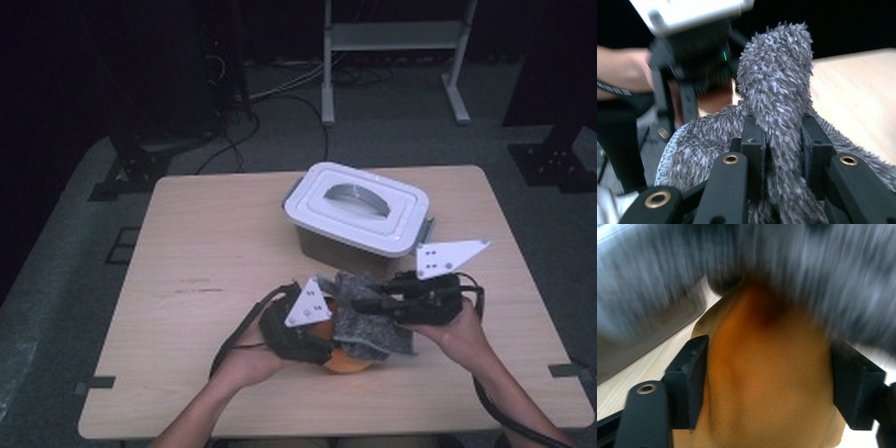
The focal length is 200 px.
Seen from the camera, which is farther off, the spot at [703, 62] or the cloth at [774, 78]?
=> the spot at [703, 62]
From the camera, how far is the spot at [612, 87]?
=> 344mm
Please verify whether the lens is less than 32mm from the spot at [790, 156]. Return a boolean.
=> false
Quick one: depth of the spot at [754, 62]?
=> 92mm
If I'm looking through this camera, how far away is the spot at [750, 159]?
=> 72mm
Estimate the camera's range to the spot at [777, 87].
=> 83mm
